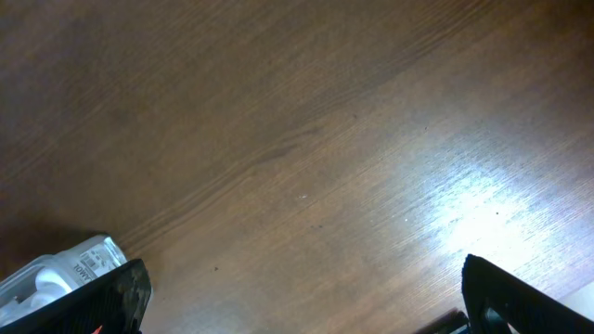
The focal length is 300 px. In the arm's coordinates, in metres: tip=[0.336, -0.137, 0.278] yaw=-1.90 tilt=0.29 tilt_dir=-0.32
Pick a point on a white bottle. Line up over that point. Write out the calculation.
White bottle: at (58, 273)
Where the gripper would land: (296, 161)
Offset right in the picture ≈ -0.241 m
Offset up in the picture ≈ -0.104 m
Picture right, in the arm's axes = (cos(yaw), sin(yaw)) = (cos(-1.90), sin(-1.90)) = (-0.323, -0.946)
Picture up, in the arm's axes = (-sin(yaw), cos(yaw)) = (0.946, -0.323)
Move = offset right · picture right + offset up · picture up = -0.241 · (-0.323, -0.946) + (-0.104) · (0.946, -0.323) = (-0.021, 0.262) m
Target = tip + move = (0.336, -0.137) + (-0.021, 0.262) = (0.315, 0.125) m
Distance to move = √((-0.021)² + 0.262²) = 0.263 m
Lined up to begin with (within 0.02 m)? 0.263 ≥ 0.02, so no
